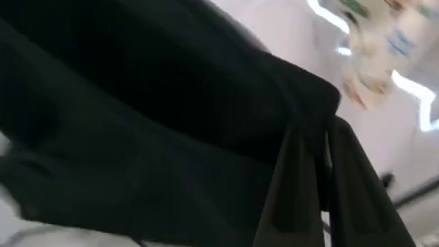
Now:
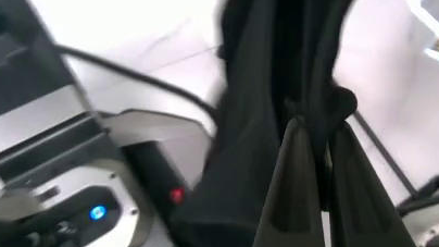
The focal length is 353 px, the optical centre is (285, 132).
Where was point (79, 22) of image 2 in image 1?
out of view
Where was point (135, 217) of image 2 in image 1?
out of view
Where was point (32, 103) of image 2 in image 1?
out of view
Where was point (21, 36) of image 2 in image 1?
out of view
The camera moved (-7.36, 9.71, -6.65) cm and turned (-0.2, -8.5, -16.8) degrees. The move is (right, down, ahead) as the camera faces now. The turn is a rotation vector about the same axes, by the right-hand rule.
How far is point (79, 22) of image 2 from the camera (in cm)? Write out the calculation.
Same point in image 1: out of view, so can't triangulate
Estimated depth: about 103.4 cm
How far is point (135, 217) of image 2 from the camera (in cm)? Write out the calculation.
Same point in image 1: out of view, so can't triangulate
Estimated depth: about 47.1 cm
